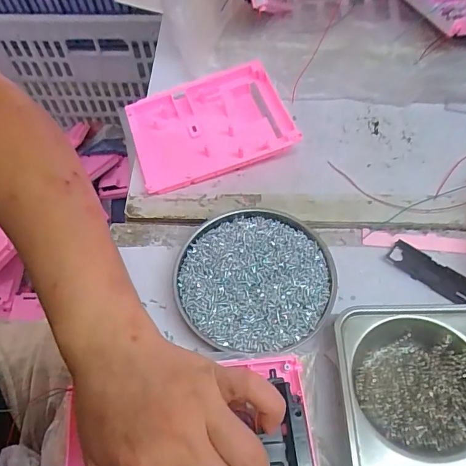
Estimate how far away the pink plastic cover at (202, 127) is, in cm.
44.3
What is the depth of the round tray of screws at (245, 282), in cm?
36.7
